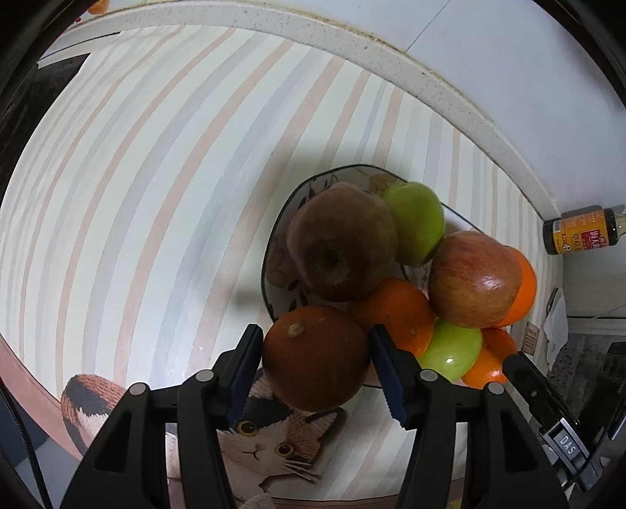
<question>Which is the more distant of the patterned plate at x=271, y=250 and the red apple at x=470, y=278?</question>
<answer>the patterned plate</answer>
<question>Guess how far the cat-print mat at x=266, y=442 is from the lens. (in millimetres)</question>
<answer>156 mm</answer>
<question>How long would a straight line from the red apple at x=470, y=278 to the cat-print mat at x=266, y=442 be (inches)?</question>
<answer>7.6 in</answer>
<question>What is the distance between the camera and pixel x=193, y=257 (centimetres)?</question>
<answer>15.6 cm</answer>
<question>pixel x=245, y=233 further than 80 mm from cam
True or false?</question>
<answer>true</answer>
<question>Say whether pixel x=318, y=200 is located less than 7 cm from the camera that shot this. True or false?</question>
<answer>false</answer>
